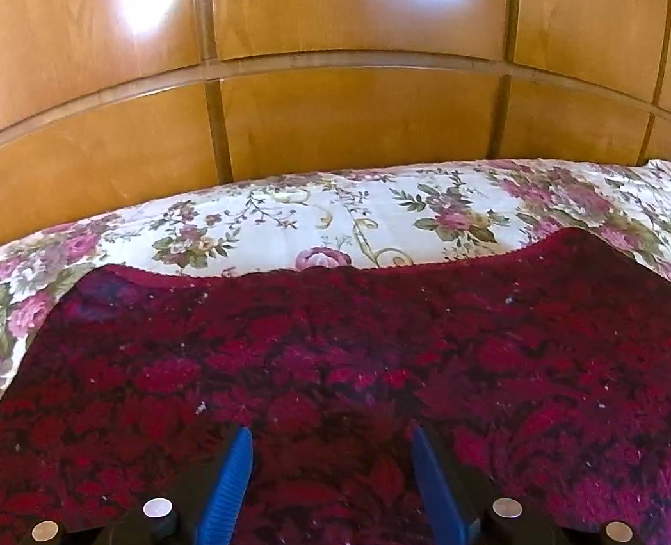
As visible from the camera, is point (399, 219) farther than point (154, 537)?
Yes

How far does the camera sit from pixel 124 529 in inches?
2.26

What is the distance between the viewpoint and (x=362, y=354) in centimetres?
16.5

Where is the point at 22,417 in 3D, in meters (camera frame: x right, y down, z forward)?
(-0.141, 0.058, 0.126)

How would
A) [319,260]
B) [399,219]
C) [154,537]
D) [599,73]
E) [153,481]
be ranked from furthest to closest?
[599,73] > [399,219] > [319,260] > [153,481] > [154,537]

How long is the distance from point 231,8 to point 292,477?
0.469 m

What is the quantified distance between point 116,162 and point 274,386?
42.9cm

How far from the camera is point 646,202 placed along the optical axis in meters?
0.468

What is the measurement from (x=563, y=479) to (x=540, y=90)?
0.595 metres

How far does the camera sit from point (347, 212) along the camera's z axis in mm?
373

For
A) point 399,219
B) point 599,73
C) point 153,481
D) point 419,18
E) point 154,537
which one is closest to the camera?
point 154,537

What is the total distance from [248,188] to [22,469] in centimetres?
36.8

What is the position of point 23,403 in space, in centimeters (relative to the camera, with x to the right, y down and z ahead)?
(-14.5, 5.4, 13.2)

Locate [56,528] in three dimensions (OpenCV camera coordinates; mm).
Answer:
(-60, 51, 54)

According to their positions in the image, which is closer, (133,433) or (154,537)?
(154,537)

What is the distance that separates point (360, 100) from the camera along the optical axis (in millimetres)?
476

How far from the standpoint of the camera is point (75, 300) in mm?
196

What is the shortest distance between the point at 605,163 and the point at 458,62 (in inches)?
13.25

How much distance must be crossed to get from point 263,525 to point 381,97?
49.4 cm

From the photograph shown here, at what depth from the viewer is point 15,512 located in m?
0.090

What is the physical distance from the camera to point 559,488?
0.109 m

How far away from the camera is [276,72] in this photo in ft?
1.414

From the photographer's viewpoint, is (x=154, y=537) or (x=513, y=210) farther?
(x=513, y=210)
